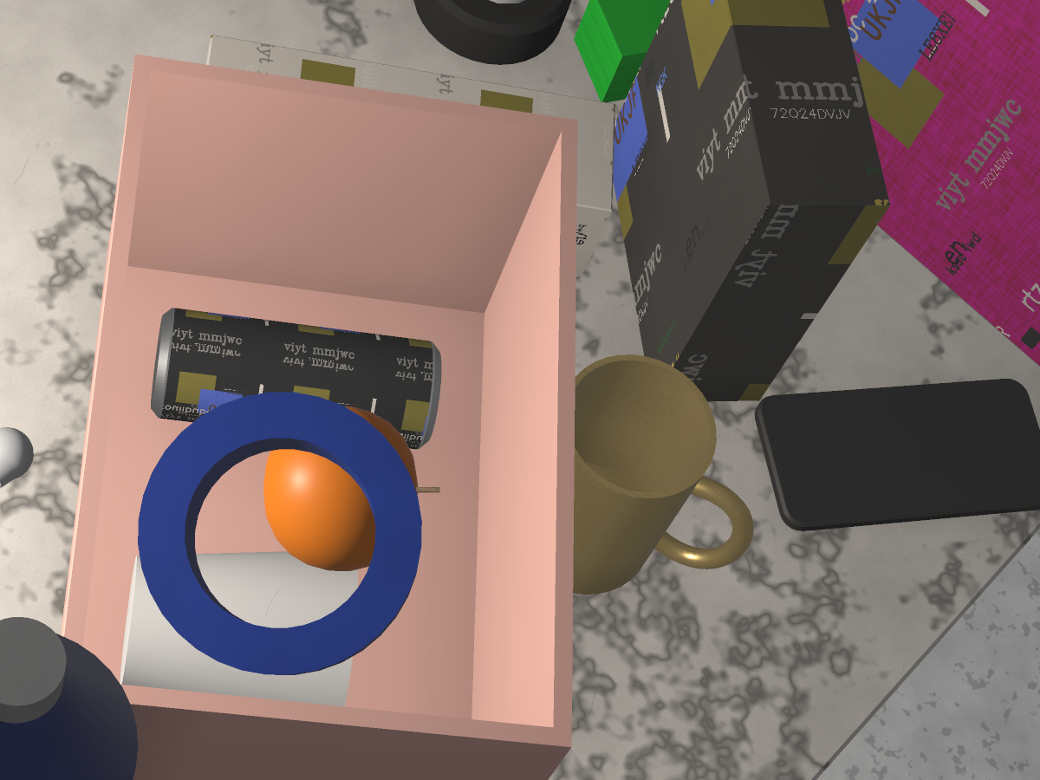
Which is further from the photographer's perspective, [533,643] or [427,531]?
[427,531]

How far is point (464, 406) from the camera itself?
117.9 cm

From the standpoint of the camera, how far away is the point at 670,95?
1173 mm

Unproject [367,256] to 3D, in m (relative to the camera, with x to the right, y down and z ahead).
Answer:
(-0.075, -0.066, 1.162)

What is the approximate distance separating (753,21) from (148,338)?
0.332 metres

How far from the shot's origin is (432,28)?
4.193 ft

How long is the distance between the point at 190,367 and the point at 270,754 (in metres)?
0.230

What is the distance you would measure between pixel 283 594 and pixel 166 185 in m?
0.215

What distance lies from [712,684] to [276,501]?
0.851 feet

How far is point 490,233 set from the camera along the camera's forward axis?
3.743 feet

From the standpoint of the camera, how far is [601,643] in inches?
44.80

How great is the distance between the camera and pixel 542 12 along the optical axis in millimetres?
1267

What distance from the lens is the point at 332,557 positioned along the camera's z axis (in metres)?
1.004

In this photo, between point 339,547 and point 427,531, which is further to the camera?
point 427,531

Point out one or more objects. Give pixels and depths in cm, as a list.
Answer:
- mug (642, 451): 115.0 cm
- phone (901, 453): 121.8 cm

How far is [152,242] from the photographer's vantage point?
1154mm

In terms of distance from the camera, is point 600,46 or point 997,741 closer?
point 600,46

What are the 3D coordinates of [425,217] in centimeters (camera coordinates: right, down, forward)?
(-4.5, -8.3, 112.9)
